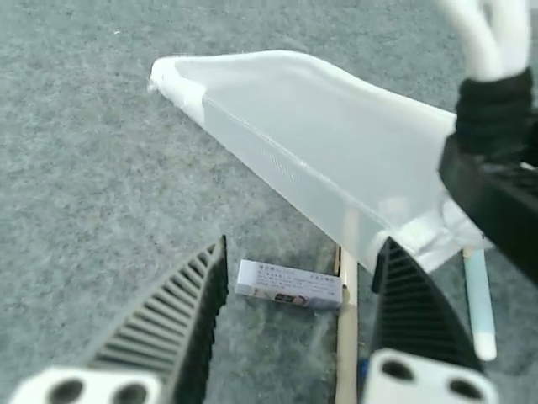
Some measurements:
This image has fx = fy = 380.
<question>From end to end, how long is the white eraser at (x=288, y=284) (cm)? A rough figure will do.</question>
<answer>6</answer>
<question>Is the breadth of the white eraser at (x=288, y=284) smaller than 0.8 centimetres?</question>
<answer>no</answer>
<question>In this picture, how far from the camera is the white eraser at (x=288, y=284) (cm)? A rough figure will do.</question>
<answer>20</answer>
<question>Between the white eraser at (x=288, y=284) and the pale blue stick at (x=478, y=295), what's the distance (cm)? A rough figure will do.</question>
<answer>11</answer>
